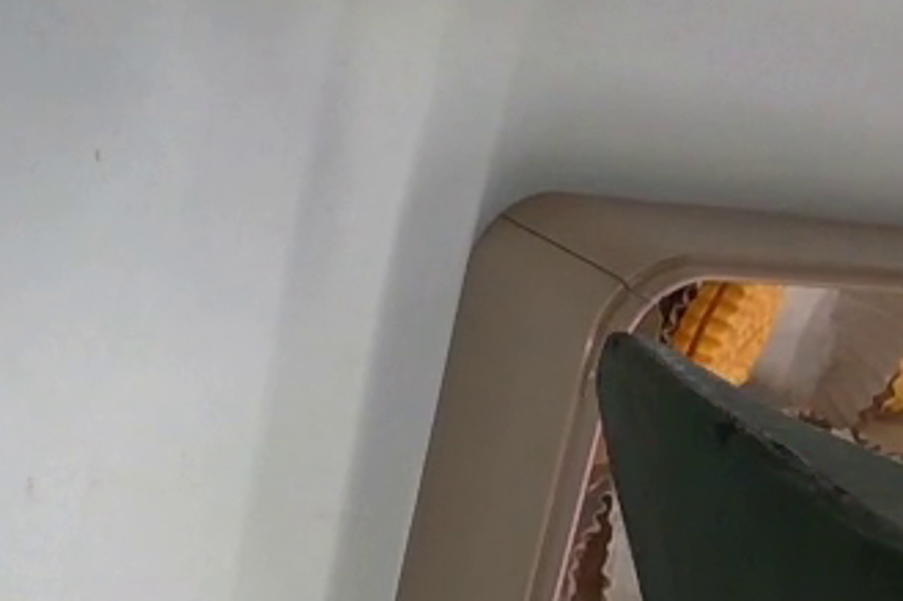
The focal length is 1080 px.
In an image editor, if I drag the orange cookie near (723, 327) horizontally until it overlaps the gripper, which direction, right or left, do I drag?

left

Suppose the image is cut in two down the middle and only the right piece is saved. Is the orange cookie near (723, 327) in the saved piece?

yes

